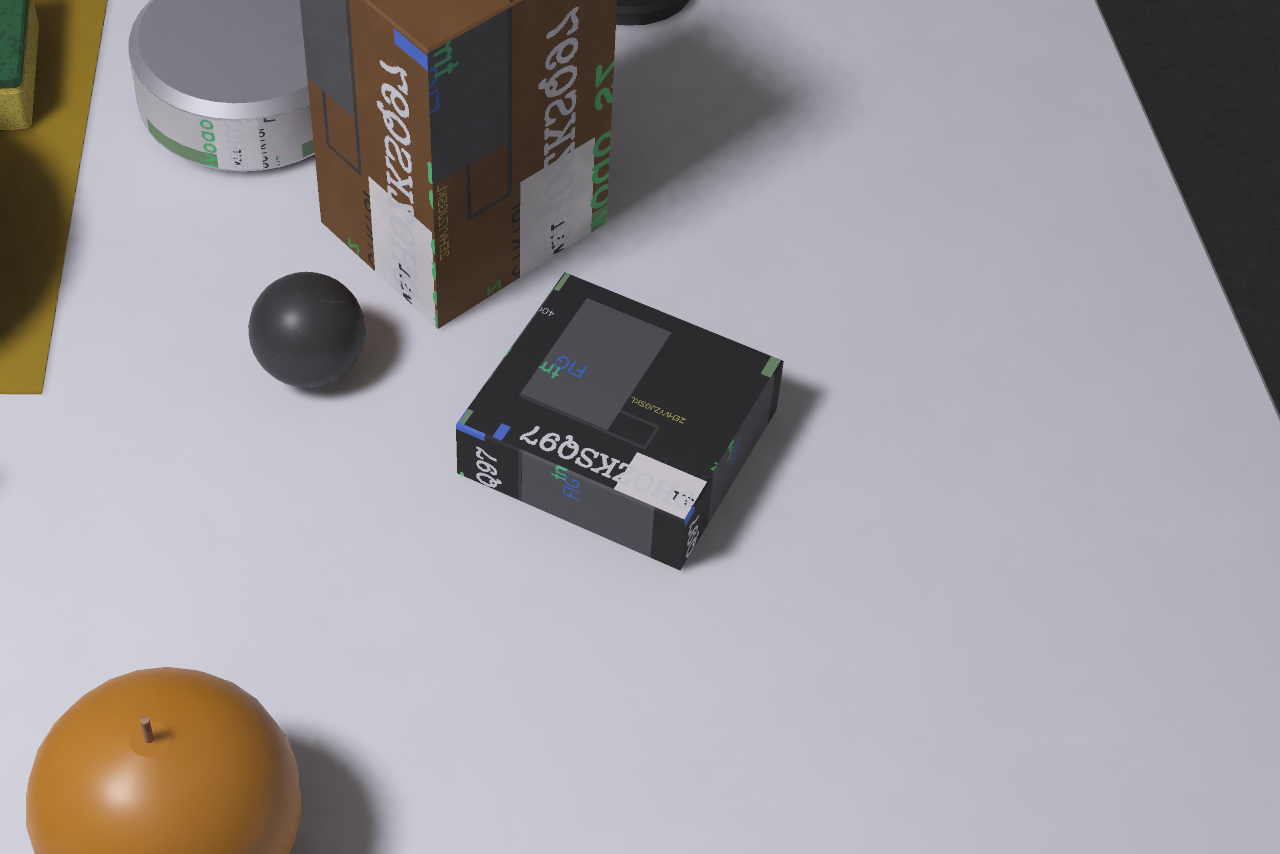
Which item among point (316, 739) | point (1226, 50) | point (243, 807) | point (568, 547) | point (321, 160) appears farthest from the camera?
point (1226, 50)

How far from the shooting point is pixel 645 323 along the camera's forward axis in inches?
30.14

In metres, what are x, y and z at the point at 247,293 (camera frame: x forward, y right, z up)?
(0.803, -0.141, 0.048)

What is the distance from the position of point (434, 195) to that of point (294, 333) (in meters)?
0.07

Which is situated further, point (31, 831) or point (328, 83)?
point (328, 83)

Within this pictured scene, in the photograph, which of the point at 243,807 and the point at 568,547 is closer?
the point at 243,807

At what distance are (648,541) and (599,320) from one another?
8.3cm

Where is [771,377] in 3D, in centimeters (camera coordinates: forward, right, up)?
(75.4, 4.4, 1.7)

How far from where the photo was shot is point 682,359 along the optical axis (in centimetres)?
75.6

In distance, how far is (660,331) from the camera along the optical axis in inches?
30.06

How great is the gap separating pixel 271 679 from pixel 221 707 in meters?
0.08

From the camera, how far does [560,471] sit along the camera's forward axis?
2.385ft

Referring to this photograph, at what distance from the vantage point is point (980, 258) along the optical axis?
0.83 m

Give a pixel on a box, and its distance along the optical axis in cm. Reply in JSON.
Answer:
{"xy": [619, 419], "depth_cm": 73.9}

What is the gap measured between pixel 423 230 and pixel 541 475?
97 mm

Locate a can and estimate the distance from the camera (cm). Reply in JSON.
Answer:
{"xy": [224, 81], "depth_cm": 82.0}

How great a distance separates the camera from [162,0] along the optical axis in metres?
0.84

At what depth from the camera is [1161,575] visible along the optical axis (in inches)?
29.33

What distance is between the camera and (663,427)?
2.421 ft
